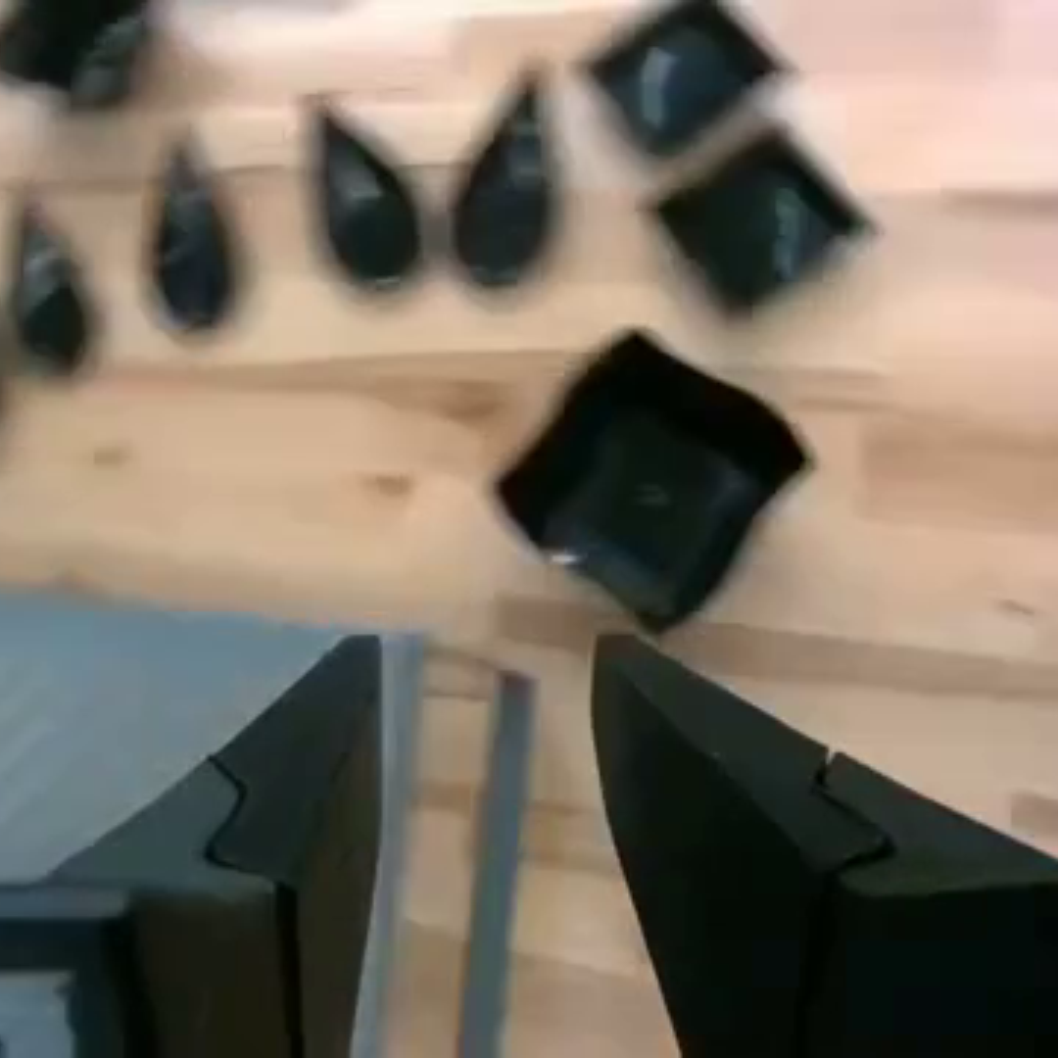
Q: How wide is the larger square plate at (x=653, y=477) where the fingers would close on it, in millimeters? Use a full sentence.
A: The estimated width of the larger square plate at (x=653, y=477) is 88 millimeters.
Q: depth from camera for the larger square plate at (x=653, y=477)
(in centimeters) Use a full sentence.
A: The larger square plate at (x=653, y=477) lies at roughly 37.3 centimeters from the camera.
